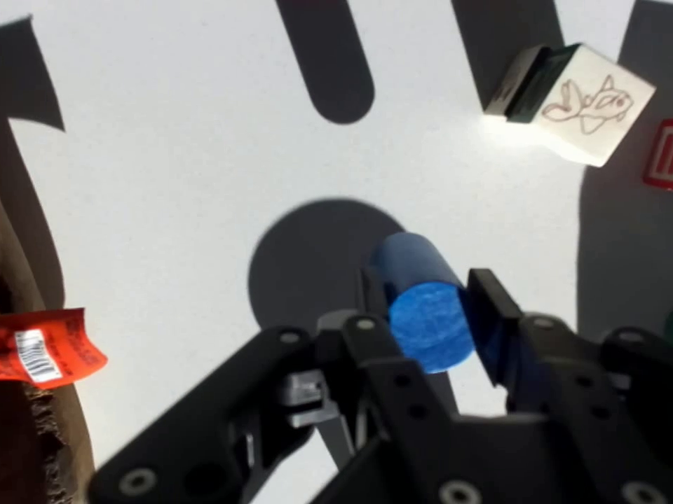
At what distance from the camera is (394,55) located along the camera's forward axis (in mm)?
226

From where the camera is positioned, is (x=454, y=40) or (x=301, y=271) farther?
(x=301, y=271)

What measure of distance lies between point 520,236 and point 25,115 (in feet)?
0.781

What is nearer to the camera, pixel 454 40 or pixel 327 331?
pixel 327 331

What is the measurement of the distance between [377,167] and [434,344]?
0.107m

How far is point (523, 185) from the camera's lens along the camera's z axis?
0.240 m

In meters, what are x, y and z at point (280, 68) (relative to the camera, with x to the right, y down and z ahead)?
(-0.025, -0.081, 0.228)

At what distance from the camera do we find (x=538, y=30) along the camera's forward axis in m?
0.223

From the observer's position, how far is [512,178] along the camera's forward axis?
240 mm

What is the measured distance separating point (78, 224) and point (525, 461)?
0.232 meters

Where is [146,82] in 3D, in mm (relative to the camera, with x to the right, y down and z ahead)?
(-86, -77, 231)

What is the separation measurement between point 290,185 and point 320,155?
20 millimetres

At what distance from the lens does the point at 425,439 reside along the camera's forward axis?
8.0cm

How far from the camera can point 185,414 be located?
93 mm

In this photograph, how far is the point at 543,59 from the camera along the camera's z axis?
0.197m

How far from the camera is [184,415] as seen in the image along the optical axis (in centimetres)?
9.3

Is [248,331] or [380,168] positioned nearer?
[380,168]

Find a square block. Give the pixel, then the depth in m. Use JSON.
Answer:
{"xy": [594, 106], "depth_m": 0.173}

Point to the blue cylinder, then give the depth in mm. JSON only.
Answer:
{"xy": [429, 326], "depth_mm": 157}
